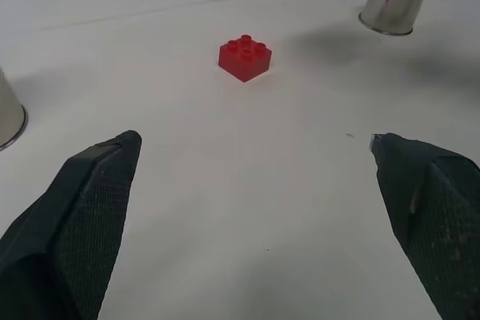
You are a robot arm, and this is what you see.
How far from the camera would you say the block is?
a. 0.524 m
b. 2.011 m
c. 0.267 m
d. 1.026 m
c. 0.267 m
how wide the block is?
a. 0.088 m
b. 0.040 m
b. 0.040 m
